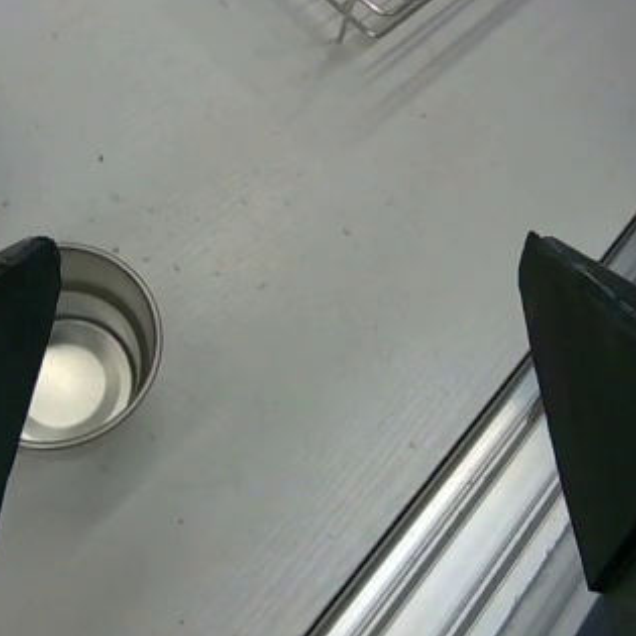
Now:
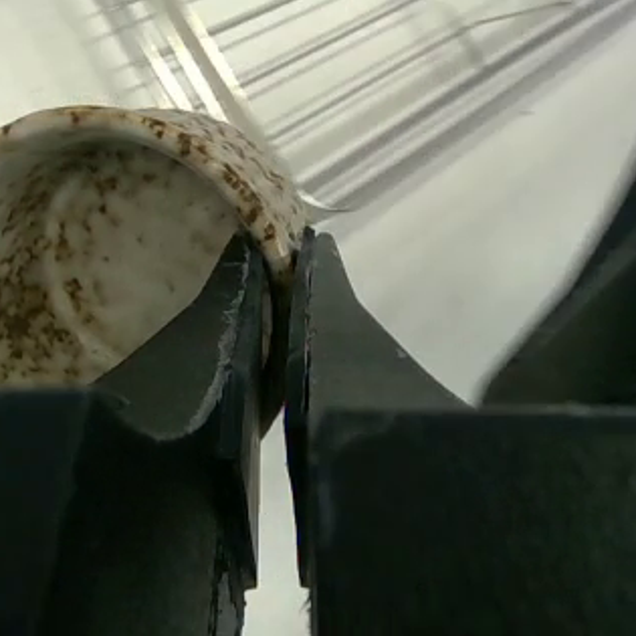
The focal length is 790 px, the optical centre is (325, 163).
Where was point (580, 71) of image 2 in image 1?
out of view
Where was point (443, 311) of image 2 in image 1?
[562, 86]
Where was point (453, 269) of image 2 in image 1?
[562, 55]
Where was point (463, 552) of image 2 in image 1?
on the gripper
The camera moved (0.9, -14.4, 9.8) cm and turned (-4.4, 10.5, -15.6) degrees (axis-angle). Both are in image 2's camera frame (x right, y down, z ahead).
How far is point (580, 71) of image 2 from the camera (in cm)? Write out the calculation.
Match in image 1: out of view, so can't triangulate
Estimated depth ≈ 56.3 cm
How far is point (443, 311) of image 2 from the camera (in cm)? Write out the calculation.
Match in image 1: (562, 86)
Lens distortion: small
With the camera's turn undone = (562, 86) rotated by (4.4, -10.5, 15.6) degrees = (433, 75)
Shift in y = 75 - 311 = -236 px
Pixels from centre = 75 - 163 = -88 px
Depth = (focal length × move down - pixels from centre × move ahead) / shift = (790 × (-14.4) - (-88) × 9.8) / (-236) = (-11376 - (-862.4)) / (-236) = -10513.6 / (-236) = 44.5 cm
